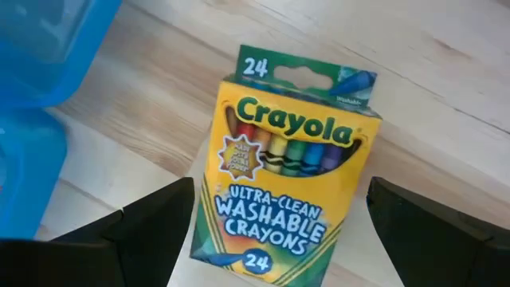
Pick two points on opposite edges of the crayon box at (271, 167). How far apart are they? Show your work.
Actual size ≈ 7.1 cm
Endpoints: (207, 154), (356, 185)
Size in the image = √((356 - 207)² + (185 - 154)²) = 152 px
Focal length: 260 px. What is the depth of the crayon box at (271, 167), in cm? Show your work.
Distance from the camera = focal length × actual size / size in the image = 260 × 7.1 / 152 = 12.1 cm
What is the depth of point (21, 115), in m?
0.135
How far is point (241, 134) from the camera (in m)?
0.118
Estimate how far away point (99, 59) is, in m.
0.161
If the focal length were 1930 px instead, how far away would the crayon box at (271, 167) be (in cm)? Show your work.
Distance from the camera = focal length × actual size / size in the image = 1930 × 7.1 / 152 = 90.2 cm
